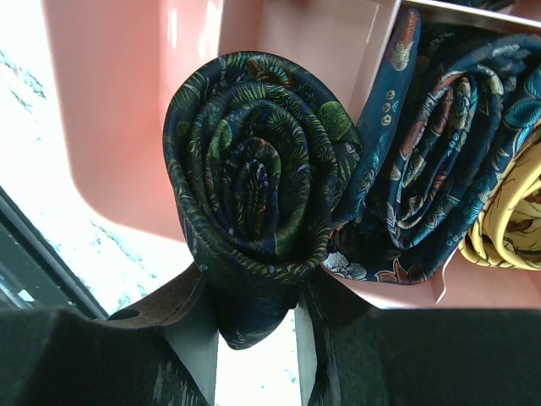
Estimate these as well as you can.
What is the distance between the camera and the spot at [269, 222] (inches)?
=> Approximately 4 inches
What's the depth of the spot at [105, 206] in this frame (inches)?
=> Approximately 7 inches
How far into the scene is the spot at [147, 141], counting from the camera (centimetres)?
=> Approximately 22 centimetres
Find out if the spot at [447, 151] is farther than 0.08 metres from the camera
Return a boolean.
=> True
